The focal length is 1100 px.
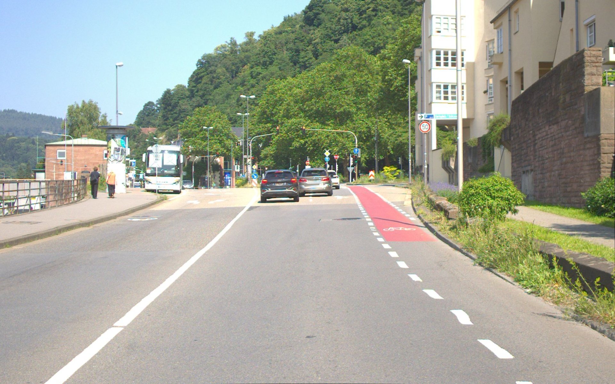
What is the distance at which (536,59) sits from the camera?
5205 cm

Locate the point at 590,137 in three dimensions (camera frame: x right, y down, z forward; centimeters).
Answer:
(765, -136, 2940)

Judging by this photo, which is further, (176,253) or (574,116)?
(574,116)

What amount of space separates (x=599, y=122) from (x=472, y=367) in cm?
2085

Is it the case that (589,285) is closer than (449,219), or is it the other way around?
(589,285)

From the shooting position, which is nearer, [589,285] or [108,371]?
[108,371]

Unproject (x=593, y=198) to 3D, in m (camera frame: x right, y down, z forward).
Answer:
(6.80, 0.24, 25.96)

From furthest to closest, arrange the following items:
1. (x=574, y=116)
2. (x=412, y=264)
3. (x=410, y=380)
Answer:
(x=574, y=116) > (x=412, y=264) > (x=410, y=380)

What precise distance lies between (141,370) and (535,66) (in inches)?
1815

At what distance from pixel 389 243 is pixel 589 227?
13.4 ft

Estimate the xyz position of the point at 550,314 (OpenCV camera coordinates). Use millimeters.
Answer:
(2710, 1384, 12139)

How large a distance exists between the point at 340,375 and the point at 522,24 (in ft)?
162

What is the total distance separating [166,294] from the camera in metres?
13.6

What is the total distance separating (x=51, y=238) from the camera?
26.2m

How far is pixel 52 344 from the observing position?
9.61 meters

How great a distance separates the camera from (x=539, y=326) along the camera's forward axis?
11021mm

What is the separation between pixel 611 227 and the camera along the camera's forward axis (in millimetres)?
22494

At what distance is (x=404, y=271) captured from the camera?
1670 cm

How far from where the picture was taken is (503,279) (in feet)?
51.4

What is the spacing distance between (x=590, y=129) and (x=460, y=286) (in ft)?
52.3

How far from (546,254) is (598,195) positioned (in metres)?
11.3

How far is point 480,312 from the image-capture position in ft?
40.0

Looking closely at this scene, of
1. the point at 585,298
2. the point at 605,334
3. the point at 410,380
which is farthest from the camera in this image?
the point at 585,298
